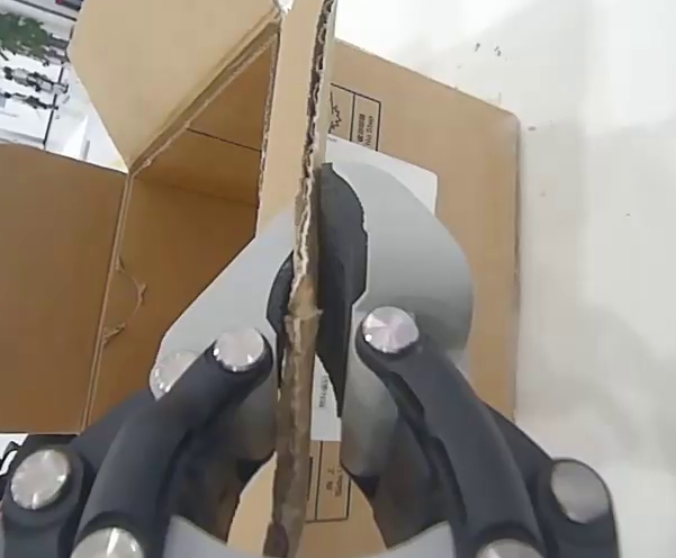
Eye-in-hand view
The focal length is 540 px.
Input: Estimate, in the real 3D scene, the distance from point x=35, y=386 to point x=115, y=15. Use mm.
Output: 261mm
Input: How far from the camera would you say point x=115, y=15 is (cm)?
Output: 32.6cm
